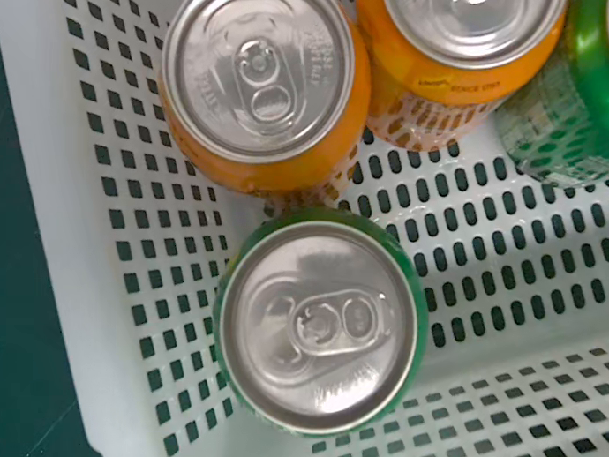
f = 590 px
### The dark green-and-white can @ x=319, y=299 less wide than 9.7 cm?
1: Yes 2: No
1

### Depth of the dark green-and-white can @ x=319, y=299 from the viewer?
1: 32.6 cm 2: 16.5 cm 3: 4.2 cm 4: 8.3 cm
2

